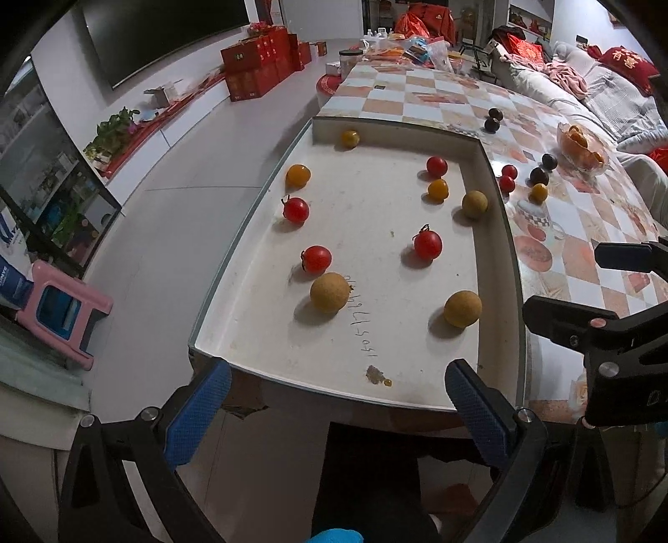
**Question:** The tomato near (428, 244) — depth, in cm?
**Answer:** approx. 18.3 cm

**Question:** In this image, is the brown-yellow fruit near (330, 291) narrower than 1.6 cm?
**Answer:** no

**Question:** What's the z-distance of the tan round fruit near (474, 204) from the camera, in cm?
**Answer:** approx. 20.1 cm

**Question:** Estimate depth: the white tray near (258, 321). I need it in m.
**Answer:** approx. 0.182 m

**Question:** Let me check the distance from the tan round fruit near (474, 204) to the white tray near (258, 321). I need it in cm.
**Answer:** approx. 20.8 cm

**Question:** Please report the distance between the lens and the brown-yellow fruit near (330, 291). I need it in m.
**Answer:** approx. 0.163 m

